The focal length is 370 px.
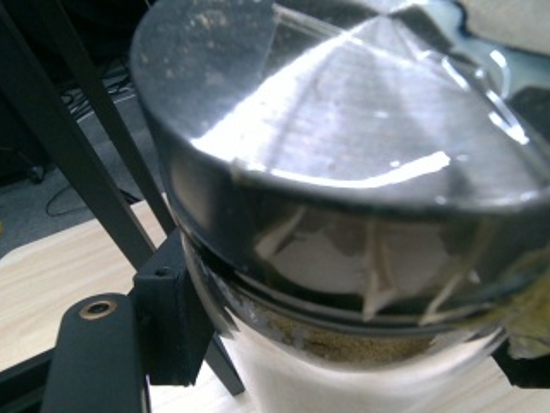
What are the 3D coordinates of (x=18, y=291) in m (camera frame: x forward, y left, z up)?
(0.395, 0.257, -0.086)

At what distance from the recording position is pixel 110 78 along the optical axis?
6.423ft

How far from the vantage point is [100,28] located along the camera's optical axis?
1.840 meters

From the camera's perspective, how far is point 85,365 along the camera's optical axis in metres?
0.058

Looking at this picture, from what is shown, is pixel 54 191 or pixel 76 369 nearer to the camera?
pixel 76 369

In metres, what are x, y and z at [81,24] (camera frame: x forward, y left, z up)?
(1.806, 0.897, 0.847)

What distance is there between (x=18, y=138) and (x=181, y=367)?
1633 millimetres

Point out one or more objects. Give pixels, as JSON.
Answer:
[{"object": "jar", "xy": [387, 214]}]

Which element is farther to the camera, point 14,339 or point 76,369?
point 14,339

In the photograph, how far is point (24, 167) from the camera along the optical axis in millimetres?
1499

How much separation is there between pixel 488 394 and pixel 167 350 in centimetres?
28.1

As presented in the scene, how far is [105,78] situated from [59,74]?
0.214 metres

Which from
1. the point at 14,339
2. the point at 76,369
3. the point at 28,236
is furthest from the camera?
the point at 28,236

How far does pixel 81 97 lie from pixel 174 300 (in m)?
2.198

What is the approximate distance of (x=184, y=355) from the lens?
0.255 feet

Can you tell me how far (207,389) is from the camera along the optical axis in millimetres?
298

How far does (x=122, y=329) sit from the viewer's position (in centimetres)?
6.5

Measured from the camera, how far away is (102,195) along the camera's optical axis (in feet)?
0.393
